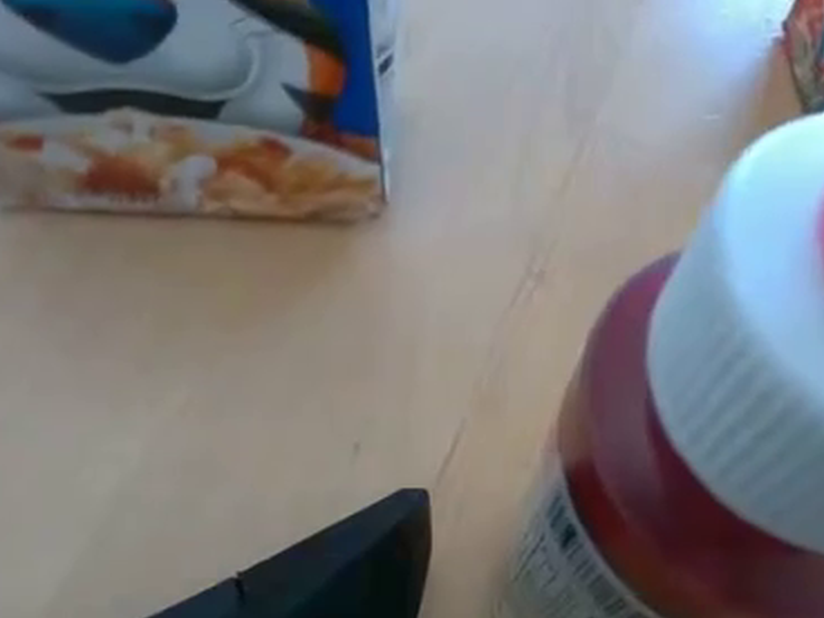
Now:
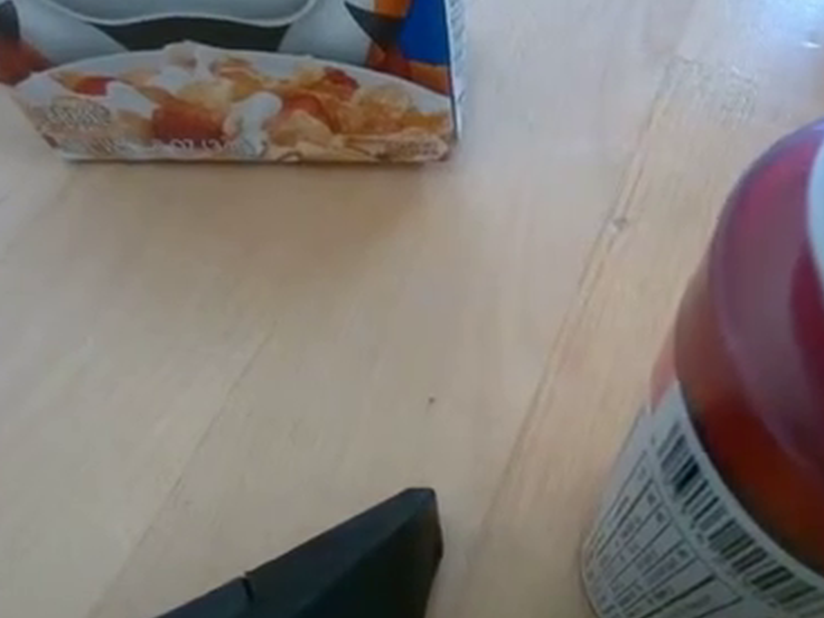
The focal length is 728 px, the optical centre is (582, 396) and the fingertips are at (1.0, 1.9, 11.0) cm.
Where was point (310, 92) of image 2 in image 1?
[245, 157]
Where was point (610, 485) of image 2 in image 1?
[516, 528]
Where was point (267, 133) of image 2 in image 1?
[202, 190]
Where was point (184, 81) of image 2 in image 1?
[122, 143]
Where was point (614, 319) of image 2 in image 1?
[530, 368]
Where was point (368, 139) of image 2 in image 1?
[300, 199]
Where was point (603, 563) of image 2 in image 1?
[509, 599]
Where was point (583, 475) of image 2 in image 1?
[499, 511]
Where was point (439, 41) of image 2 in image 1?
[370, 118]
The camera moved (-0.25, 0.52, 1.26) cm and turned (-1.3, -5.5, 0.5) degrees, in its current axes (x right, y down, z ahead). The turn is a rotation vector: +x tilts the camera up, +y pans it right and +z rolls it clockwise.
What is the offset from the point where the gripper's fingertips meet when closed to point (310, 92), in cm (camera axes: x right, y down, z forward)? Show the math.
Same point in image 1: (245, 157)
Lens distortion: small
Corrected for the turn = (245, 157) rotated by (1.3, 5.5, -0.5) degrees = (322, 151)
Parallax in y = 151 − 92 = 59 px
Pixels from centre = 151 − 396 = -245 px
Depth = (focal length × move down − pixels from centre × move ahead) ÷ parallax = (728 × 0.52 − (-245) × 1.26) ÷ 59 = (378.56 − (-308.7)) ÷ 59 = 687.26 ÷ 59 = 11.6 cm
Right of the camera = (x − centre x) × depth ÷ focal length = (310 − 582) × 11.6 ÷ 728 = -4.3 cm
Down from the camera = (y − centre y) × depth ÷ focal length = (92 − 396) × 11.6 ÷ 728 = -4.8 cm
Offset = (right, down, depth) − fingertips = (-4.3, -4.8, 11.6) − (1.0, 1.9, 11.0) = (-5.3, -6.7, 0.6) cm
Between the fingers? no
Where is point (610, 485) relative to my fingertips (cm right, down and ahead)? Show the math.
Same point in image 1: (516, 528)
Lens distortion: small
Corrected for the turn = (516, 528) rotated by (1.3, 5.5, -0.5) degrees = (587, 511)
Parallax in y = 511 − 485 = 26 px
Pixels from centre = 511 − 396 = 115 px
Depth = (focal length × move down − pixels from centre × move ahead) ÷ parallax = (728 × 0.52 − 115 × 1.26) ÷ 26 = (378.56 − 144.9) ÷ 26 = 233.66 ÷ 26 = 9.0 cm
Right of the camera = (x − centre x) × depth ÷ focal length = (610 − 582) × 9.0 ÷ 728 = 0.3 cm
Down from the camera = (y − centre y) × depth ÷ focal length = (485 − 396) × 9.0 ÷ 728 = 1.1 cm
Offset = (right, down, depth) − fingertips = (0.3, 1.1, 9.0) − (1.0, 1.9, 11.0) = (-0.7, -0.8, -2.0) cm
Between the fingers? maybe
